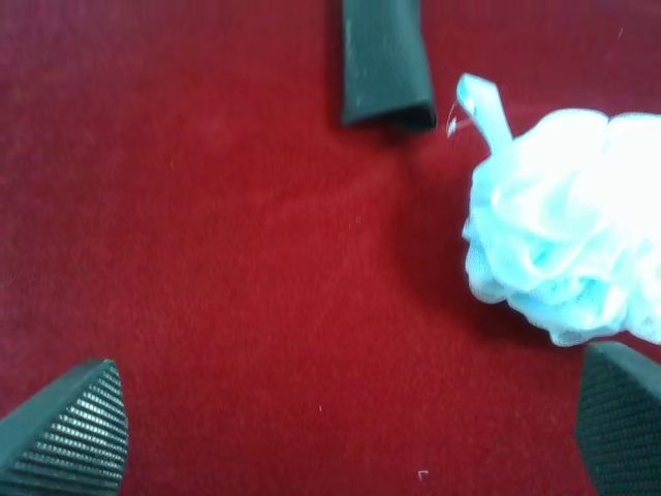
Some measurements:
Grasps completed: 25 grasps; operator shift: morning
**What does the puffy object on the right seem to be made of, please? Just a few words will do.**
Soft, ruffled mesh netting

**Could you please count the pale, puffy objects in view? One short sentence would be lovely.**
There is one pale, puffy object in view.

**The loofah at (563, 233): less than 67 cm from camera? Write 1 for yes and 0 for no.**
1

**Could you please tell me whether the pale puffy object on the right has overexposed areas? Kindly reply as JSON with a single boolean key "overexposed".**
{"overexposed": true}

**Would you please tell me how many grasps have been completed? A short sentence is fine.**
25 grasps have been completed.

